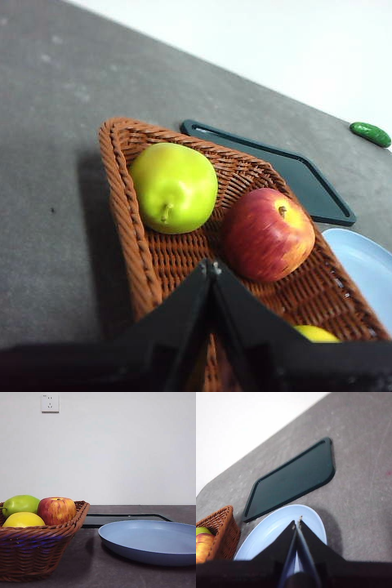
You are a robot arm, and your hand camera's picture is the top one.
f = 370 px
Would the hand remain short of the lemon at [317, 333] following a 0.04 m forward move along its axis? Reply YES or NO. -> YES
vertical offset of the lemon at [317, 333] from the tool axis in the tool frame? -> 0.093 m down in the tool frame.
Find the left/right offset of the lemon at [317, 333] relative to the tips of the gripper. -> Best guess: 0.068 m right.
How far ahead along the tool axis is the basket at [127, 216] from the TCP? -> Around 0.091 m forward.
What's the left-right separation from the fingertips to the basket at [127, 216]? -> Best guess: 0.050 m left.
